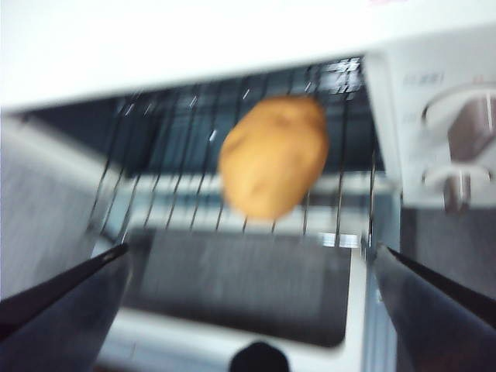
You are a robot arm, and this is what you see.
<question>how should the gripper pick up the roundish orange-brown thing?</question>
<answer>gently, from both sides</answer>
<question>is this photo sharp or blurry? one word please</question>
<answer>blurry</answer>
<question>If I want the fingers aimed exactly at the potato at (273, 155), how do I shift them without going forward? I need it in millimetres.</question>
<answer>right: 11 and up: 17</answer>
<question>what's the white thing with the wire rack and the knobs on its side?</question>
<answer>a toaster oven</answer>
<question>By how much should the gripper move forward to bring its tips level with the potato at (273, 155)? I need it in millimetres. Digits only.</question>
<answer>72</answer>
